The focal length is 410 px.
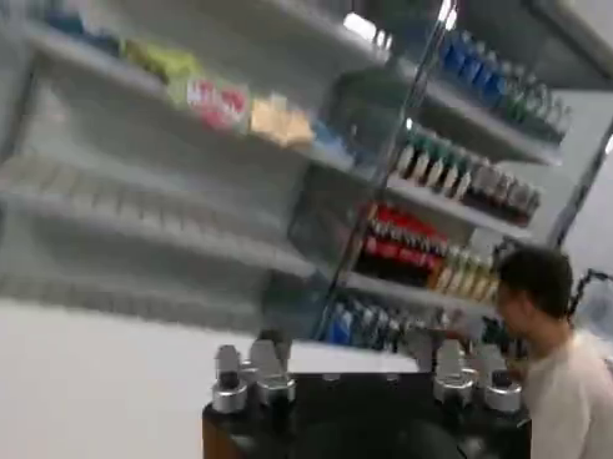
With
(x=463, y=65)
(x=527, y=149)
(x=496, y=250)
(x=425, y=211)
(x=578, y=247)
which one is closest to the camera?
(x=463, y=65)

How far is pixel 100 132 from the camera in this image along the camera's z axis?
1.330 m

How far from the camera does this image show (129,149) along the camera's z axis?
4.496ft

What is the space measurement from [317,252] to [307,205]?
8.88 inches

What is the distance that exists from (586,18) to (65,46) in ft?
5.035

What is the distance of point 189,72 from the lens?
1.049 m

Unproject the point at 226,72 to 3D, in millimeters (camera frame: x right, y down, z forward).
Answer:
(-271, -535, 1429)

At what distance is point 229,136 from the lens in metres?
1.465

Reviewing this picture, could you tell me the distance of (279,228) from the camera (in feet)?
5.343

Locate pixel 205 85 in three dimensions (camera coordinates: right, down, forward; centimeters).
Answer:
(-25.7, -36.8, 107.0)

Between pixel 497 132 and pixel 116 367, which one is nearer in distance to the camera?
pixel 116 367

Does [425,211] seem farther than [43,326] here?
Yes

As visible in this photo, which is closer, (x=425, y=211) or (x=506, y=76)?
(x=506, y=76)

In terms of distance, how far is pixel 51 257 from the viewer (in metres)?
1.365

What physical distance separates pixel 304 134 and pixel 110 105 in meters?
0.628

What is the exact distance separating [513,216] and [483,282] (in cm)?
30.7

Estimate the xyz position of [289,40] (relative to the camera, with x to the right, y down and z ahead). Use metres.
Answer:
(-0.057, -0.631, 1.385)

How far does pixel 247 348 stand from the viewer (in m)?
0.564

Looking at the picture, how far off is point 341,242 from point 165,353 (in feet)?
2.740

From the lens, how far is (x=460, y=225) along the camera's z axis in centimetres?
198.8

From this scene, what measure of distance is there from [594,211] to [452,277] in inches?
67.19

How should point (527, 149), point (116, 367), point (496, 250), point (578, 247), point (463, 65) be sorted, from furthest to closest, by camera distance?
point (578, 247) > point (496, 250) > point (527, 149) > point (463, 65) > point (116, 367)

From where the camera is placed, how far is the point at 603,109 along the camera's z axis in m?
2.135
